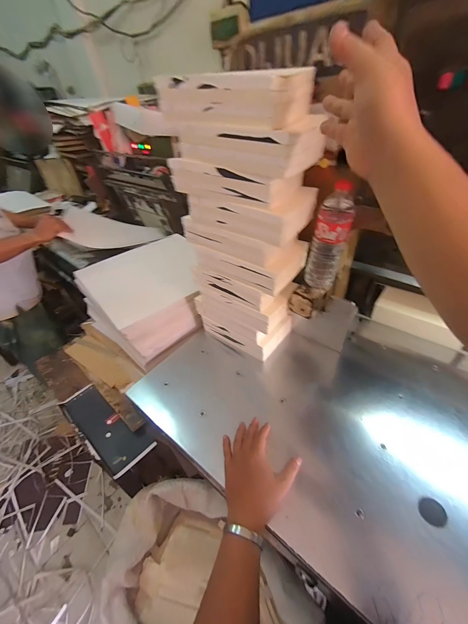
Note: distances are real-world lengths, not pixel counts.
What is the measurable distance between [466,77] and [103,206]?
177.7 centimetres

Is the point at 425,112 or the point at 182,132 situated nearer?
the point at 425,112

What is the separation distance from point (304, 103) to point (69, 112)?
147.2cm

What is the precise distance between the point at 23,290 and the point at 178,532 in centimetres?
100.6

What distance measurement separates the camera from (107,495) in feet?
3.664

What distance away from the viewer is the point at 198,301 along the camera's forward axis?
0.724 metres

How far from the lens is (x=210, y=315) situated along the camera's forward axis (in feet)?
2.375

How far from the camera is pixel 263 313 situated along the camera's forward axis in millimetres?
580

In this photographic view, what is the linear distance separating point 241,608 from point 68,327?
162.8 centimetres

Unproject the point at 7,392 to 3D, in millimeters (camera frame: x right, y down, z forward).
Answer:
(-1331, 471, 1506)

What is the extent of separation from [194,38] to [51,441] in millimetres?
2552

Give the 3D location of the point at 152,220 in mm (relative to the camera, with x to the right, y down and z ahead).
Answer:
(-472, -528, 1487)

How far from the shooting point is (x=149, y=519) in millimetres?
616

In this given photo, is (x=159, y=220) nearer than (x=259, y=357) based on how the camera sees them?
No

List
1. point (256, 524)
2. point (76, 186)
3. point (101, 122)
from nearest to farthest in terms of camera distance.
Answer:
point (256, 524)
point (101, 122)
point (76, 186)

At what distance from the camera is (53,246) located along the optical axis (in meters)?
1.096

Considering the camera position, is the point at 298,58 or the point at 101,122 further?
the point at 101,122

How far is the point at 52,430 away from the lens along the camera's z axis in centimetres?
138.2

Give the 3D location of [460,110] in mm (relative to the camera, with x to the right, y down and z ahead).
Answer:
(290, -258, 329)

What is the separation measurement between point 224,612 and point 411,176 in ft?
1.727

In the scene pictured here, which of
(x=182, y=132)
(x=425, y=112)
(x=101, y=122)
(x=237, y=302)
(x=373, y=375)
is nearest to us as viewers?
(x=425, y=112)

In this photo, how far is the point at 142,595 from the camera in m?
0.572

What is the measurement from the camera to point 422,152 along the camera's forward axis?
229 millimetres
